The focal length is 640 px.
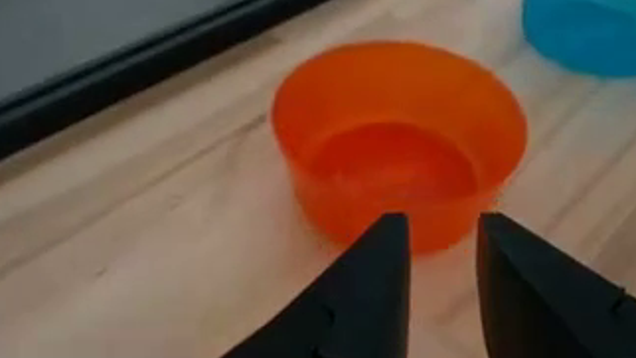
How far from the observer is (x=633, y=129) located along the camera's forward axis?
35.4cm

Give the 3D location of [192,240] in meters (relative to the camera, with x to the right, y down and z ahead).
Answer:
(-0.056, 0.027, 0.301)

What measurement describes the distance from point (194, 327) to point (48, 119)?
0.152 m

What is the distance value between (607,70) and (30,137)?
33.8 cm

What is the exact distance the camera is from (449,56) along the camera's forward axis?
331mm

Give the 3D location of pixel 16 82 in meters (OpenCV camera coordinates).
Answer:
(-0.773, -0.254, 1.730)

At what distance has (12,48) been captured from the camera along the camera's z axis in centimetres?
183.8

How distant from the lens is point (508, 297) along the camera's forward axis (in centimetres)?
8.4

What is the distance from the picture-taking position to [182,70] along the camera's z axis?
39.3 centimetres

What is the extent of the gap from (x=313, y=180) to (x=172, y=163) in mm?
95

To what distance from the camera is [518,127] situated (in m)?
0.300

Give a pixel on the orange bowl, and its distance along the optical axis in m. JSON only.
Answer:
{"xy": [397, 141], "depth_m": 0.345}

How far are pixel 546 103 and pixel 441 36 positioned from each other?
3.50 inches

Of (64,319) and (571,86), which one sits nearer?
(64,319)

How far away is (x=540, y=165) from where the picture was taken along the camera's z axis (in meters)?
0.334

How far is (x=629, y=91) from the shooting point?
37.8 cm

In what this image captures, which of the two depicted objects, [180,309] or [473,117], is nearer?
[180,309]

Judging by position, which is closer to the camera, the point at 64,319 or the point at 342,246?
the point at 64,319
